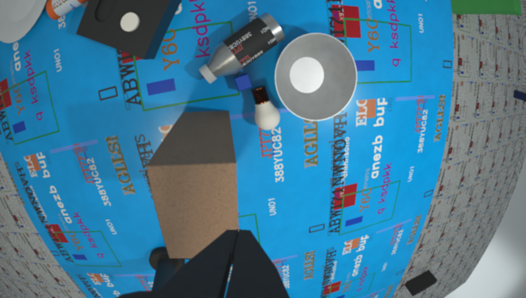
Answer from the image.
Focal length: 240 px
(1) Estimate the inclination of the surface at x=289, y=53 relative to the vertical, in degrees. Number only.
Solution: 35
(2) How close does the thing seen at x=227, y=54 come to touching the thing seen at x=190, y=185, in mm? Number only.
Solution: 50
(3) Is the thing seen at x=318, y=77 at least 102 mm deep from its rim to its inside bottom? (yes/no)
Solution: No.
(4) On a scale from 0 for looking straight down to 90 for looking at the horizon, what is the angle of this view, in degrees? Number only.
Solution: 23
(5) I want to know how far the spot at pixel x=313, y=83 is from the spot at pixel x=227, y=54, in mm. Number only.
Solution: 165
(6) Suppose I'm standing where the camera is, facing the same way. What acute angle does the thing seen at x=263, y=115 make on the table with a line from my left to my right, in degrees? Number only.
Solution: 73
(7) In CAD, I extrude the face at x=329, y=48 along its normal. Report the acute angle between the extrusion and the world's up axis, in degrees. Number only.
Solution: 55
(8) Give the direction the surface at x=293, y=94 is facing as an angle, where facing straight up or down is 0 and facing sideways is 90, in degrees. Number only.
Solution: 51
